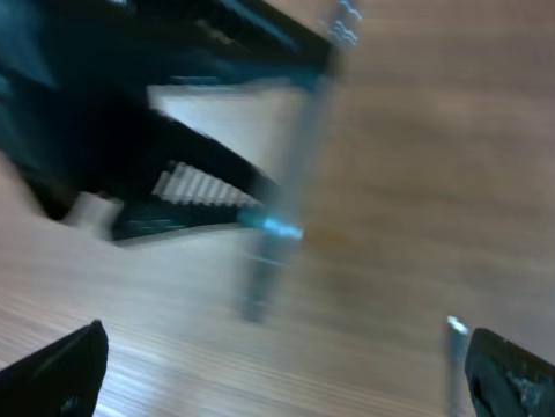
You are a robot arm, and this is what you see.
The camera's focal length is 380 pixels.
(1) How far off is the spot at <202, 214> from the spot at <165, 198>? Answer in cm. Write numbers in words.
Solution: Two centimetres.
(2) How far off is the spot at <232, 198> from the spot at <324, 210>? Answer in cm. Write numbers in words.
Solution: Twenty centimetres.
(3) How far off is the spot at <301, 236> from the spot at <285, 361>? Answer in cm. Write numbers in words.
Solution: Twelve centimetres.
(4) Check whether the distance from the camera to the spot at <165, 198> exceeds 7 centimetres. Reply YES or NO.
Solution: YES.
